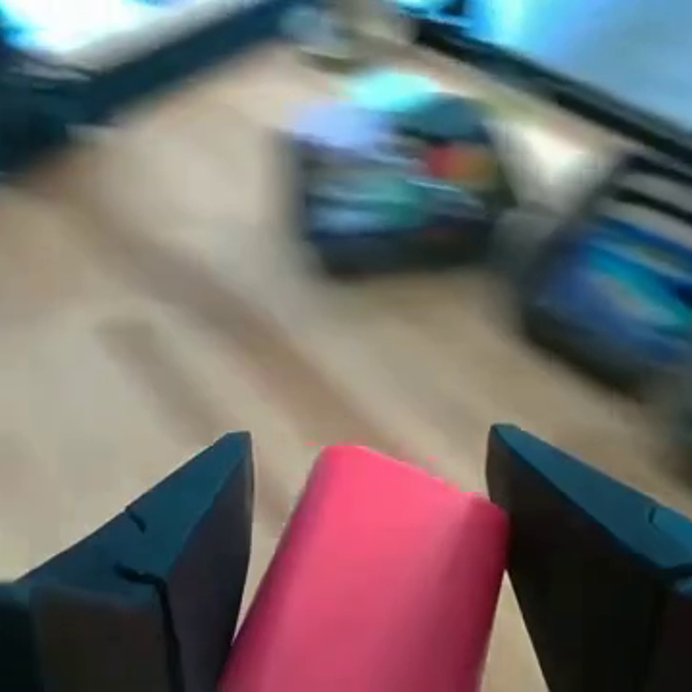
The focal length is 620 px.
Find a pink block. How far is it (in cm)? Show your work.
Location: (375, 598)
Endpoints: (271, 562), (488, 634)
Apparent size = sqrt((488 - 271)**2 + (634 - 562)**2) = 229 px
Actual size ~ 3.0 cm
Distance = focal length * actual size / apparent size = 620 * 3.0 / 229 = 8.1 cm
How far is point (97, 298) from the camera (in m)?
0.441
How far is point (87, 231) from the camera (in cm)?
48.6
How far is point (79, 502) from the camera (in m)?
0.345
